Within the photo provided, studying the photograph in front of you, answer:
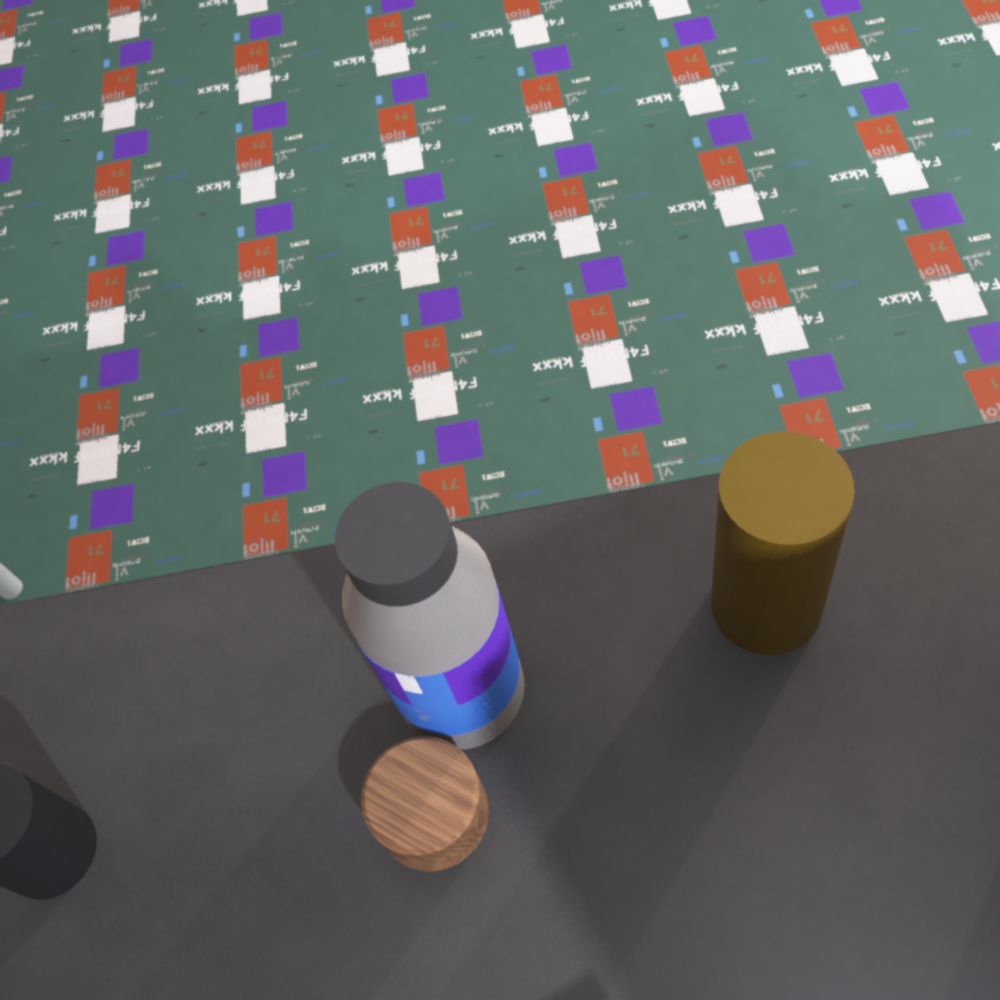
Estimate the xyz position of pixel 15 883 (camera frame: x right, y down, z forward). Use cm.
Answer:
(-14.8, 11.7, 34.7)

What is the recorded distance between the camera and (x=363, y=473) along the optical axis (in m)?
1.408

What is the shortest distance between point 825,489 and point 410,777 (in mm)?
150

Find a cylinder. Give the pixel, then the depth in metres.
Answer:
(425, 803), 0.342 metres

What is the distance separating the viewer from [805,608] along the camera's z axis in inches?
13.73

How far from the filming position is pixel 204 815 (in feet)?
1.227

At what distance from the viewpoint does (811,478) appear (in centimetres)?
31.9

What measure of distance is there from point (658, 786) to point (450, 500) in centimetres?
102.2

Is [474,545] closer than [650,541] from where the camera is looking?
Yes

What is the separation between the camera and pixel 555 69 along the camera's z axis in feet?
5.700

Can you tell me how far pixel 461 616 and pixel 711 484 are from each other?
143 mm

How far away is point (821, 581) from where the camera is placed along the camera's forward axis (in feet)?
1.107

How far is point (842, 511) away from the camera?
1.025 feet

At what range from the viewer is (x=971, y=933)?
0.326m

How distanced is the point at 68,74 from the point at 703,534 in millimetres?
1831

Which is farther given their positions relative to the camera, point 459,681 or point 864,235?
point 864,235

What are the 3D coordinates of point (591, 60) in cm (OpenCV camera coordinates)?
(14.0, -67.3, 173.7)

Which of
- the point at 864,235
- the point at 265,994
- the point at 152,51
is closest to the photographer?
the point at 265,994
